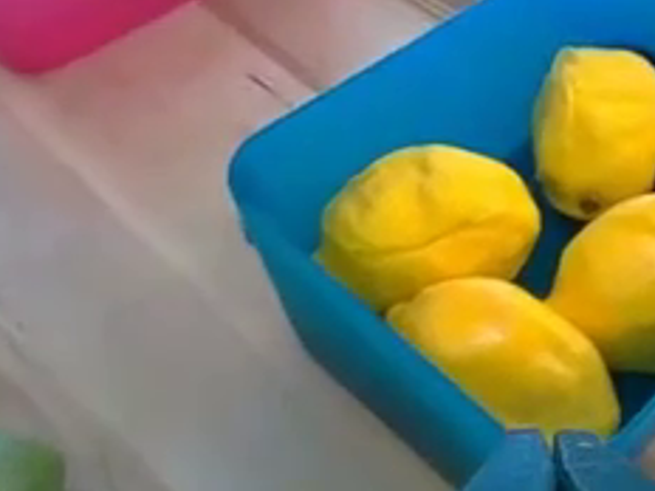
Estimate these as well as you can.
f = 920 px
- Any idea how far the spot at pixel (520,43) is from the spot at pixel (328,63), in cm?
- 9.4 cm
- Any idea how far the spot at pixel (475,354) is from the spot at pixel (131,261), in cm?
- 13.5 cm
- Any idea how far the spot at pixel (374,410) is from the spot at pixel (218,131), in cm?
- 13.3 cm
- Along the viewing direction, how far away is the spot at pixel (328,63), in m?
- 0.371 m
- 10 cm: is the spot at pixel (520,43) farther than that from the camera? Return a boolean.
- true
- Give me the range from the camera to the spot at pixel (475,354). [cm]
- 22.6 cm
